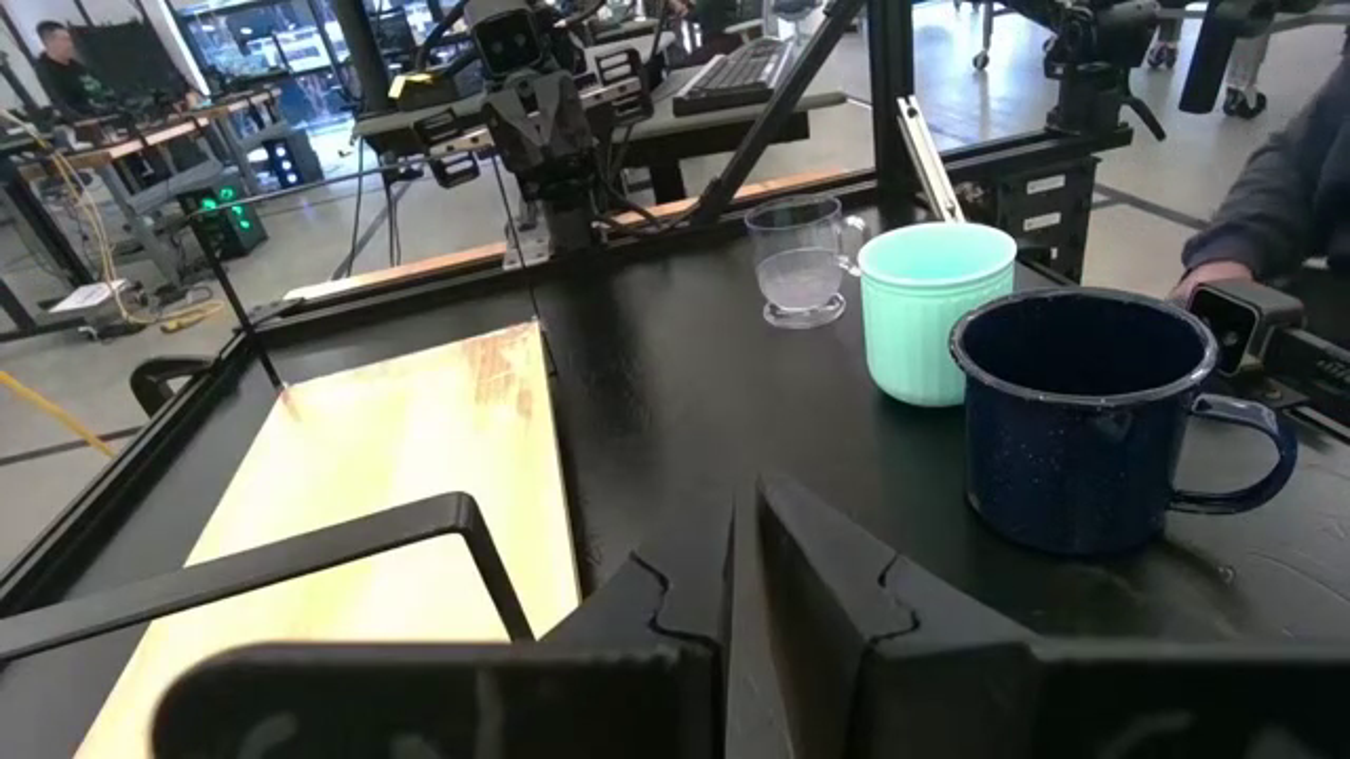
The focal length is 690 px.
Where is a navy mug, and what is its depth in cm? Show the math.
Location: (1085, 359)
Endpoints: (1111, 292), (1140, 543)
Span in the image = sqrt((1140 - 1111)^2 + (543 - 292)^2) = 253 px
True span ≈ 11.6 cm
Distance = focal length * true span / span in the image = 690 * 11.6 / 253 = 31.6 cm
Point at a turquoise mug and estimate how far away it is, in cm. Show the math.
Location: (931, 254)
Endpoints: (937, 224), (937, 405)
Span in the image = 405 - 224 = 181 px
True span ≈ 11.4 cm
Distance = focal length * true span / span in the image = 690 * 11.4 / 181 = 43.5 cm
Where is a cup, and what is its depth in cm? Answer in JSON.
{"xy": [813, 245], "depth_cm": 53.3}
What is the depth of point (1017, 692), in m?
0.038
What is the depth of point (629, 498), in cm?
40.9
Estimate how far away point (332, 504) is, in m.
0.378
